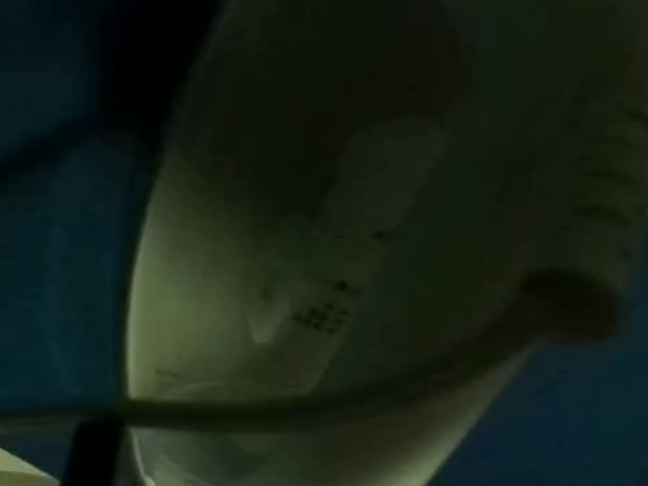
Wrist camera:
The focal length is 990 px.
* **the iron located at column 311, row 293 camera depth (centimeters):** 25.2
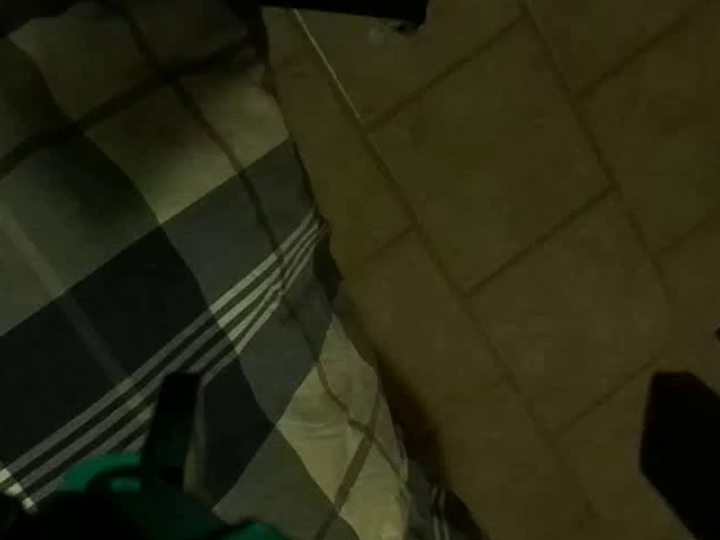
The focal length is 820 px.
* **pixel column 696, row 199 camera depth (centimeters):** 150.4
